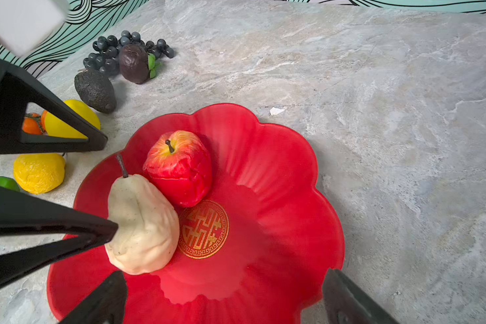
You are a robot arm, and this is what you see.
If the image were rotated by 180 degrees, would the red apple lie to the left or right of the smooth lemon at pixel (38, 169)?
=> left
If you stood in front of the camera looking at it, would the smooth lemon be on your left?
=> no
